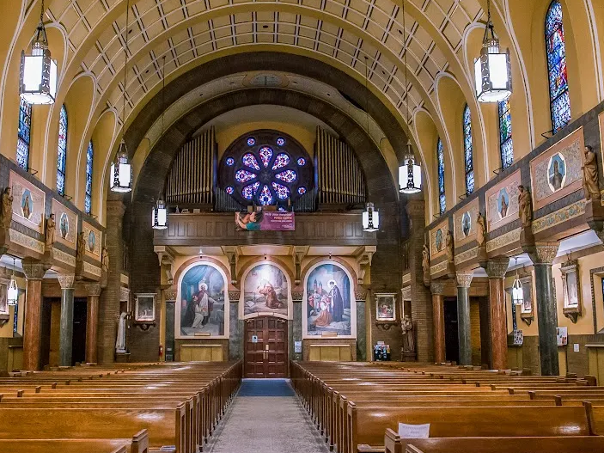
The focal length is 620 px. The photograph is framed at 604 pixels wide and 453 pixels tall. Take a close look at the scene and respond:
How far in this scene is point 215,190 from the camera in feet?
84.8

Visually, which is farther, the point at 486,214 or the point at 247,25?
the point at 247,25

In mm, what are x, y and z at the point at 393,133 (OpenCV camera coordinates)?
(3394, -3492, 23621)

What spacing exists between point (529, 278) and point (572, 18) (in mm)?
9077

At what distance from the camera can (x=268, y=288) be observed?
2577 centimetres

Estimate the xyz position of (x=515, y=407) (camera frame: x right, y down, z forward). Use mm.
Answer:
(1984, 1701, 5886)

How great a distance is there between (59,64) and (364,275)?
1445cm

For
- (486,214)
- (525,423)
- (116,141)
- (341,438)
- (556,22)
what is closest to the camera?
(525,423)

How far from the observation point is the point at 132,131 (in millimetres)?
22464

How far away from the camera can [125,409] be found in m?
6.37

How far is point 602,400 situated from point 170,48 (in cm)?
1766

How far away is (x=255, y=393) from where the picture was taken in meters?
19.3

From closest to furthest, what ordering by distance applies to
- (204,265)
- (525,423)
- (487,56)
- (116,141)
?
1. (525,423)
2. (487,56)
3. (116,141)
4. (204,265)

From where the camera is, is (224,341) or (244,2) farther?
(224,341)

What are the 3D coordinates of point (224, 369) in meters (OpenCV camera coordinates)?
(-2.14, 3.90, 16.76)

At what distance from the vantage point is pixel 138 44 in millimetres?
18992

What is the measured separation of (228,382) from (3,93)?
856cm

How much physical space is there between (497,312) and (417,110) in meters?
8.14

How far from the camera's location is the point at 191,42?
2123 centimetres

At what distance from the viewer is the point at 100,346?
21.3 meters

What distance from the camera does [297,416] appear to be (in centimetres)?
1301

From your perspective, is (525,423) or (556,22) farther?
(556,22)

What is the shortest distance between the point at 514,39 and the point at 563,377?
7.34 m
